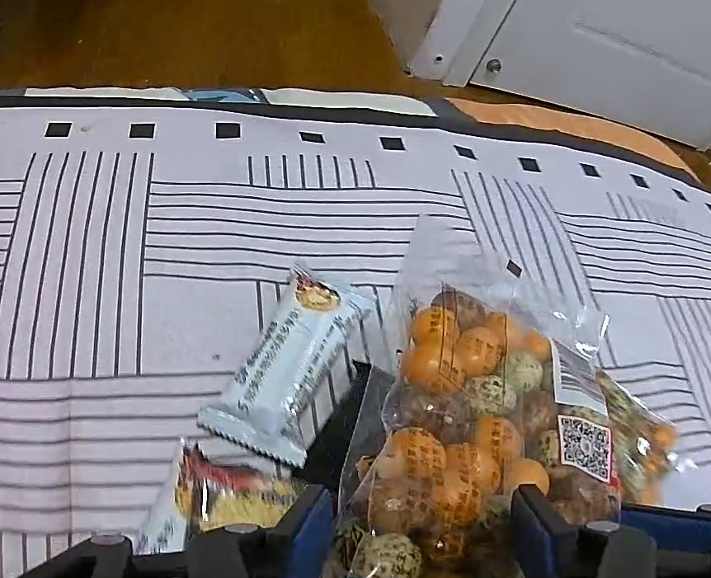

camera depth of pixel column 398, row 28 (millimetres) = 1346
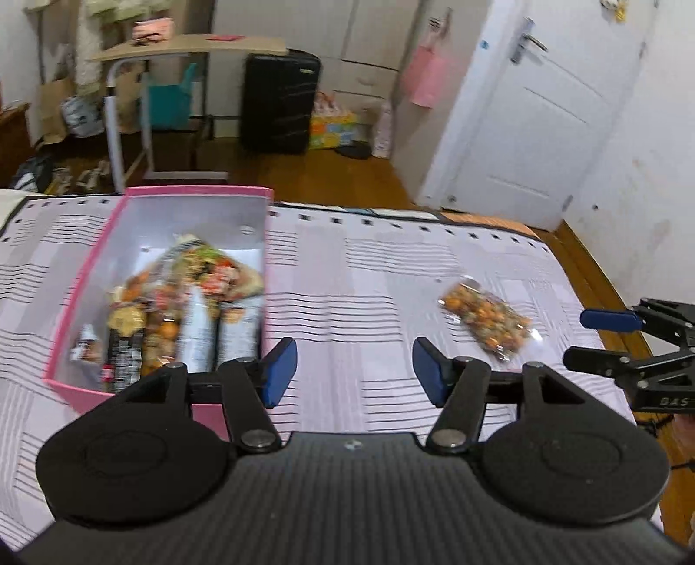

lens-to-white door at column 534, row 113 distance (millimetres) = 1187
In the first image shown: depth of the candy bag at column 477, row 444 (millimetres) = 169
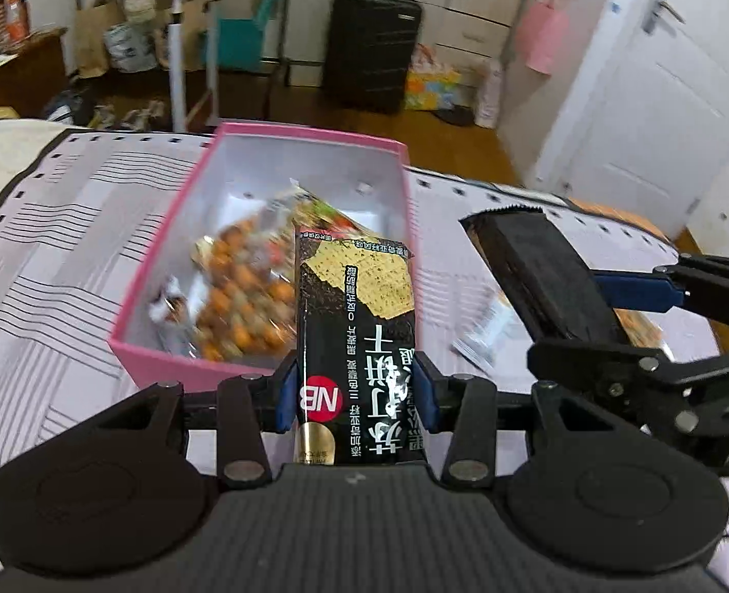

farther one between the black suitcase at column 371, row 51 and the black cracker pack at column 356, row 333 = black suitcase
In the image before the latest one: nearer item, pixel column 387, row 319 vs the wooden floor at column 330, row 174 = pixel column 387, row 319
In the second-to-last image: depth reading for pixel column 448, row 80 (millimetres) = 1184
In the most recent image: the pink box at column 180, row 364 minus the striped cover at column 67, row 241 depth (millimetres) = -144
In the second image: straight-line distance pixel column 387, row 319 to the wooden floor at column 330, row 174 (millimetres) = 1253
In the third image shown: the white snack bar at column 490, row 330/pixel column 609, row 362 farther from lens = white snack bar at column 490, row 330
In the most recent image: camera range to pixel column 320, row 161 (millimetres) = 417
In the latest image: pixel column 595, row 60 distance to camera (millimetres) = 943
